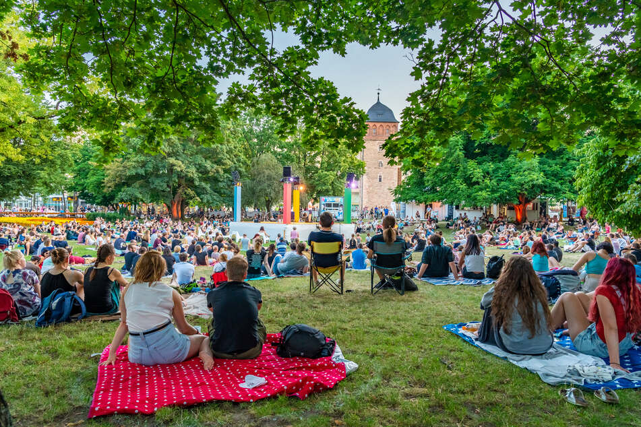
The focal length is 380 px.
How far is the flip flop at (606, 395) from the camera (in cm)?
302.1
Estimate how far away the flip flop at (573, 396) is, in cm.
303.7
